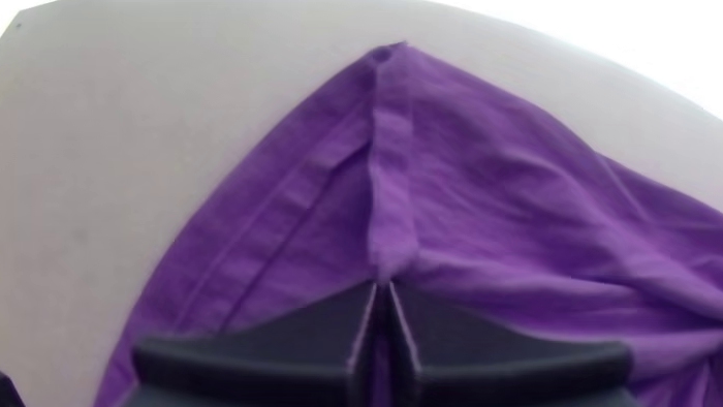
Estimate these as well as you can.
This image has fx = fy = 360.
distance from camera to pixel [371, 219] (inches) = 5.6
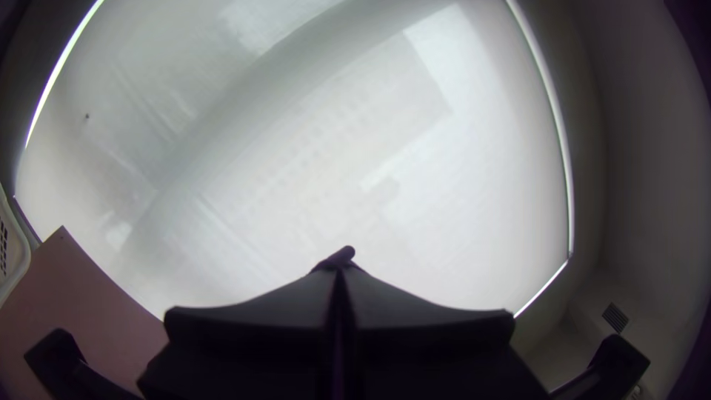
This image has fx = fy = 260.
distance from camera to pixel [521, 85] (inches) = 20.9
